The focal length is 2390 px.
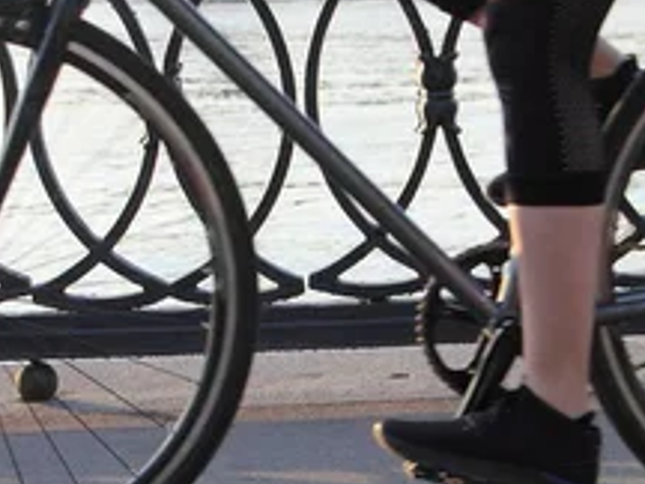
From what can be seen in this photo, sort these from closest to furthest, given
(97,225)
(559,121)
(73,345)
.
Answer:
(559,121), (73,345), (97,225)

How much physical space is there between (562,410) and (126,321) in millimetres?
1824

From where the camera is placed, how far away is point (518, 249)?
361 centimetres

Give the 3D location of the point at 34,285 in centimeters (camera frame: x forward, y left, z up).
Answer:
(534, 64, -10)

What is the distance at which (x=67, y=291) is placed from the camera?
5.67m

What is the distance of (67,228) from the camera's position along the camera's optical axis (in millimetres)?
5733

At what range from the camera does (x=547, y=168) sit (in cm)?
354

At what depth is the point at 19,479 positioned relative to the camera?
4.29m

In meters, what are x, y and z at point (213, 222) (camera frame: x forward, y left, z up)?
(3.73, 0.17, 0.03)

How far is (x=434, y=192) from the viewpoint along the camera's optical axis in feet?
26.7

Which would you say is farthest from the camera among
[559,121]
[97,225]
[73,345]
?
[97,225]

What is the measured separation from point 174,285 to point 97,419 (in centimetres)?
41

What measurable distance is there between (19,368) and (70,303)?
0.20 meters

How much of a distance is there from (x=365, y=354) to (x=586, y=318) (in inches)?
86.0

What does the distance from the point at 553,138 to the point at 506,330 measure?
0.33m

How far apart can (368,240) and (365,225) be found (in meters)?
0.11

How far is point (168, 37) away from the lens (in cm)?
531

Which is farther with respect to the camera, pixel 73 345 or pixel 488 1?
pixel 73 345

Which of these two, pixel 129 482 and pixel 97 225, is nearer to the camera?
pixel 129 482

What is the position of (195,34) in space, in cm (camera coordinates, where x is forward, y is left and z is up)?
(379, 20, 33)

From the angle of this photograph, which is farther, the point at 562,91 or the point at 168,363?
the point at 168,363

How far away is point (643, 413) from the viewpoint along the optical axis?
3.86 metres

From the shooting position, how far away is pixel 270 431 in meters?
4.94
